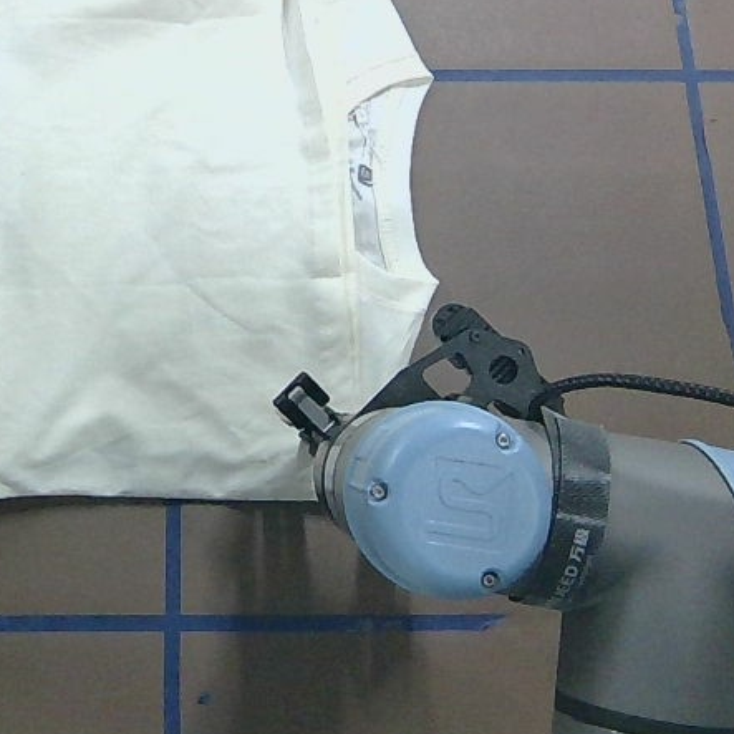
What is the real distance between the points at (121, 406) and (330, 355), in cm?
14.9
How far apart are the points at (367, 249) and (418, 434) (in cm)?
39.2
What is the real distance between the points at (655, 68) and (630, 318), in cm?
20.7
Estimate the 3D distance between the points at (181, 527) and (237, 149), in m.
0.276
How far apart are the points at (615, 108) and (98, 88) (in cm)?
39.8
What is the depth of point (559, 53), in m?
0.907
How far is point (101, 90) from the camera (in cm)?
89.2
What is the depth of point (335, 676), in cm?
74.5
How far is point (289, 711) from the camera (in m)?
0.737
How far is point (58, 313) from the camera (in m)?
0.817
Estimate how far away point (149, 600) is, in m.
0.763
